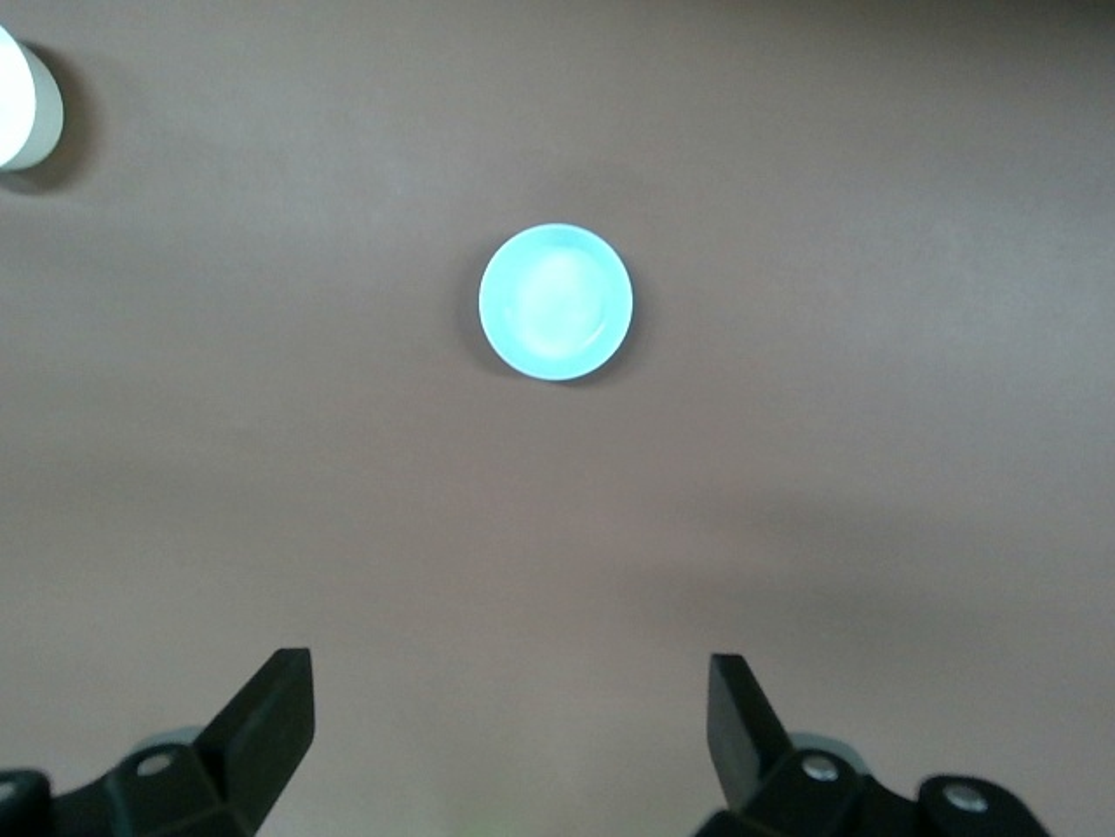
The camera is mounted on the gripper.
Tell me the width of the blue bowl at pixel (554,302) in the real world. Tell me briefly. 12.4 cm, roughly.
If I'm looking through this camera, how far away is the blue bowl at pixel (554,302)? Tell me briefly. 56.7 cm, roughly.
